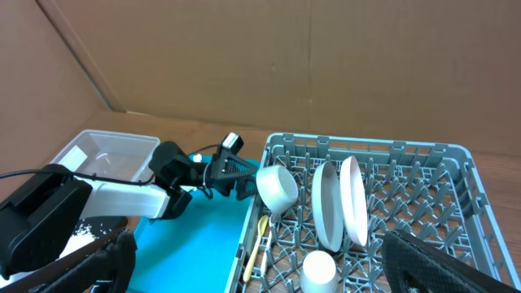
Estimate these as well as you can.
the white plate at (322, 200) side-to-side offset from the jaws = right 12.1 centimeters
the white plate at (322, 200) depth along approach from the jaw tips = 34.2 centimeters
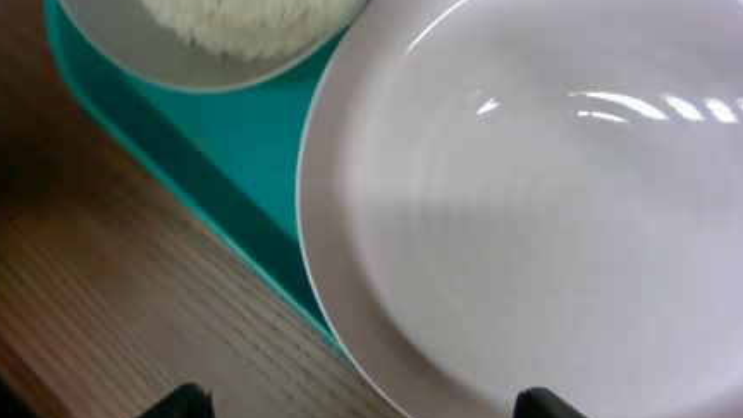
the white plate at (609, 160) side-to-side offset from the jaws = right 8.2 centimeters
the white plate at (609, 160) depth along approach from the jaw tips = 10.4 centimeters
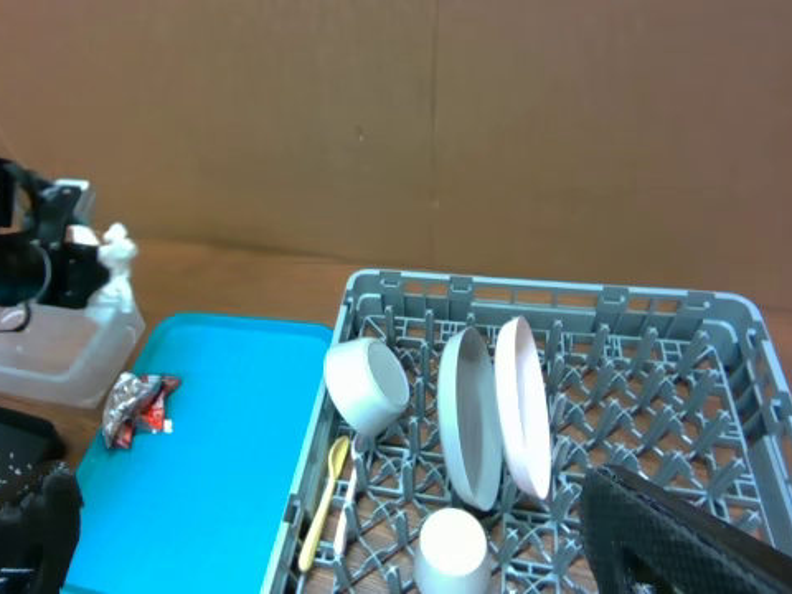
the white plate at (456, 380) side-to-side offset from the jaws = right 11.4 centimeters
the white plate at (456, 380) depth along approach from the jaw tips = 34.1 centimeters
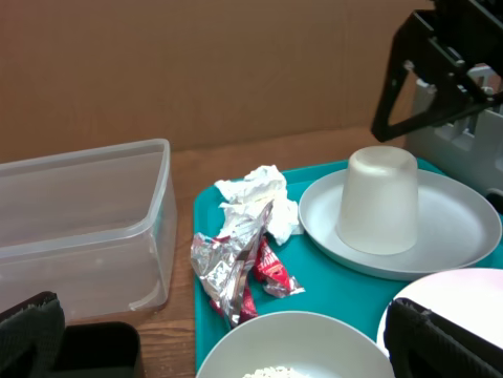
the bowl at (300, 340) side-to-side offset from the jaws = right 5.1 centimeters
the foil wrapper at (222, 255) depth along approach from the jaw tips = 16.8 centimeters
